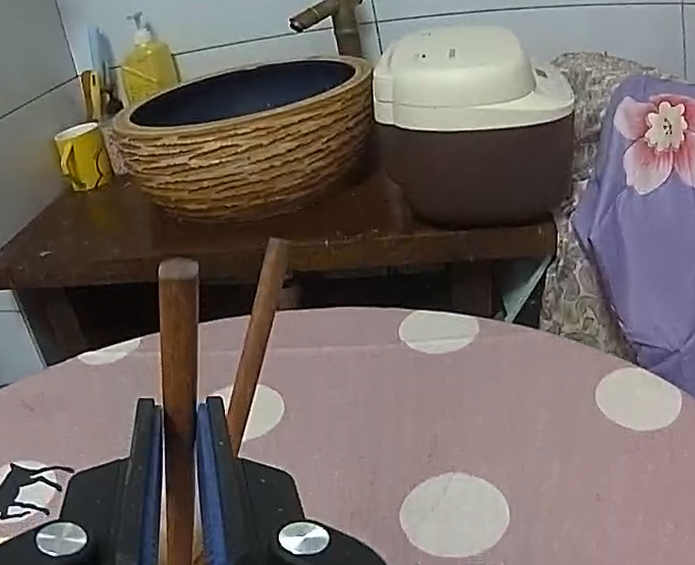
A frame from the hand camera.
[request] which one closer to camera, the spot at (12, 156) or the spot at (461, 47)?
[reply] spot at (461, 47)
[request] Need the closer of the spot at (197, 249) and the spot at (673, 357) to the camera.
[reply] spot at (673, 357)
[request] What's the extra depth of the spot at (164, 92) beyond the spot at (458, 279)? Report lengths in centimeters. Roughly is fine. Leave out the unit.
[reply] 19
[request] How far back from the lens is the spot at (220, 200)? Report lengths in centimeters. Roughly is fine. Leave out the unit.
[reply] 77
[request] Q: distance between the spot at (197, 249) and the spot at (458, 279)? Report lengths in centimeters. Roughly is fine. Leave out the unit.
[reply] 32
